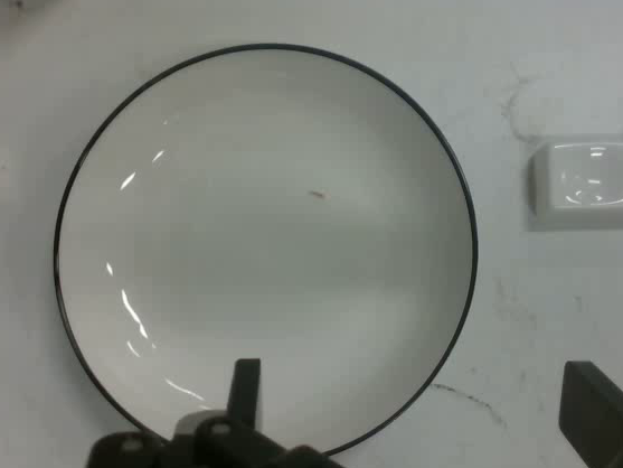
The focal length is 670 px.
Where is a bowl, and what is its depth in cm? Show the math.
Position in the image: (262, 235)
Endpoints: (57, 220), (476, 268)
Size in the image = sqrt((476 - 57)**2 + (268 - 220)**2) = 422 px
Actual size ~ 18.7 cm
Depth = focal length * actual size / size in the image = 670 * 18.7 / 422 = 29.7 cm
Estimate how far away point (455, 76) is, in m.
0.33
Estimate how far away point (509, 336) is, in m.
0.31
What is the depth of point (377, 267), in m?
0.31
